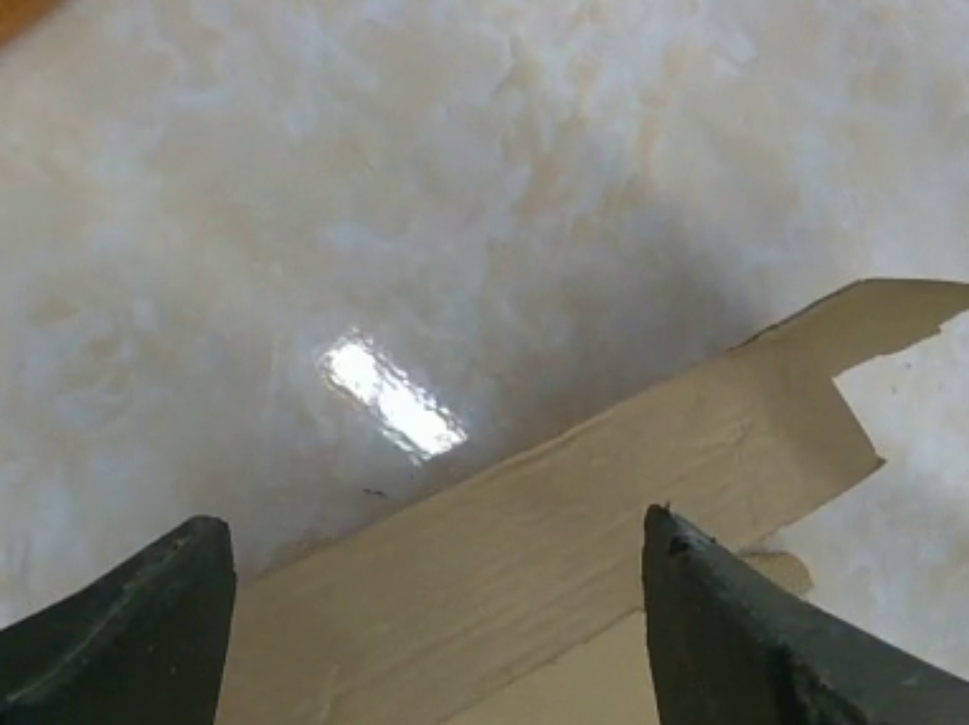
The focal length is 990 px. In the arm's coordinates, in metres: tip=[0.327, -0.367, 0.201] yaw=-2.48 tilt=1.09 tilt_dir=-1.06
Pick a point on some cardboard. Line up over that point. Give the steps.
Cardboard: pixel (394, 627)
Going straight down, the gripper lands at: (327, 566)
Offset right in the image ≈ 0.016 m
Offset up in the image ≈ -0.014 m
Image right, in the arm's axes = (cos(yaw), sin(yaw)) = (cos(-2.48), sin(-2.48)) = (-0.789, -0.614)
Image up, in the arm's axes = (-sin(yaw), cos(yaw)) = (0.614, -0.789)
Move = offset right × image right + offset up × image up = 0.016 × (-0.789, -0.614) + (-0.014) × (0.614, -0.789) = (-0.021, 0.001) m
Goal = tip + move = (0.327, -0.367) + (-0.021, 0.001) = (0.306, -0.366) m
Length of the move = √((-0.021)² + 0.001²) = 0.021 m
Lined up already (within 0.02 m)? 0.021 ≥ 0.02, so no
